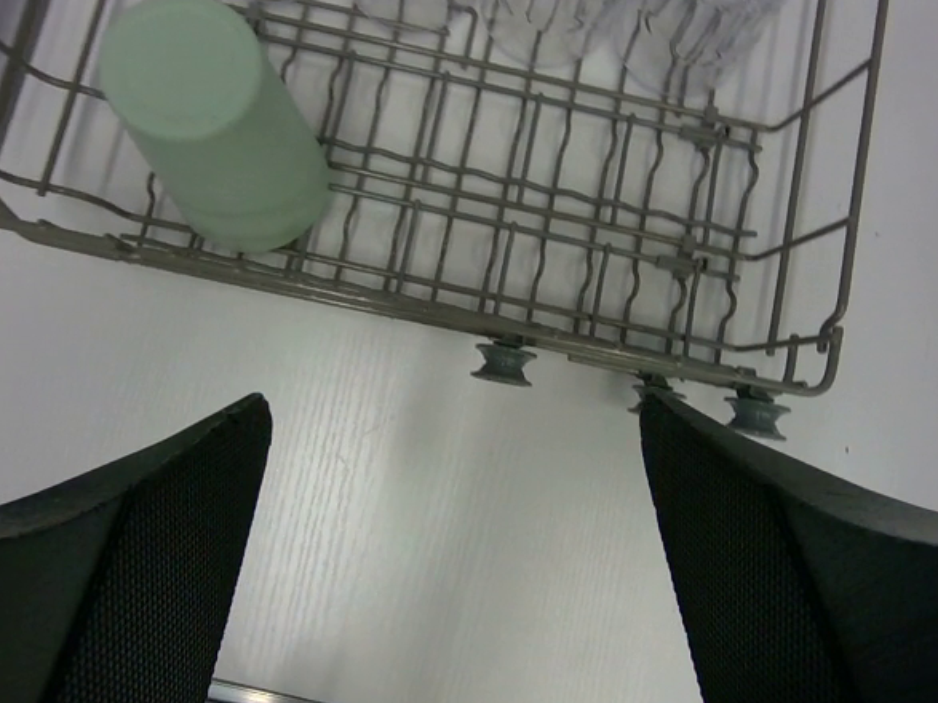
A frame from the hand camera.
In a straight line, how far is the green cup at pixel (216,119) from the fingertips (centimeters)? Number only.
15.5
